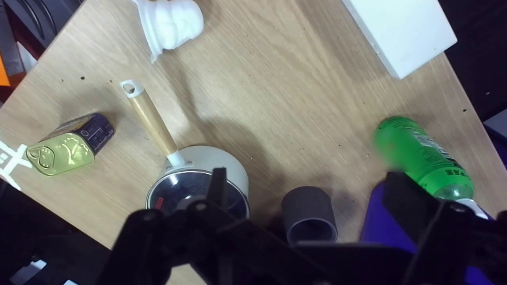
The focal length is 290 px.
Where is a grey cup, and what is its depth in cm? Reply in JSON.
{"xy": [309, 208], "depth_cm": 49.3}
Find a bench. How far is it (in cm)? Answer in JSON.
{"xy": [269, 87], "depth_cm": 45.1}
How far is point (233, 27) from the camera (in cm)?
41.0
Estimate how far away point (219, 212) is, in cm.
11.2
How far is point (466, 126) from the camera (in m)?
0.48
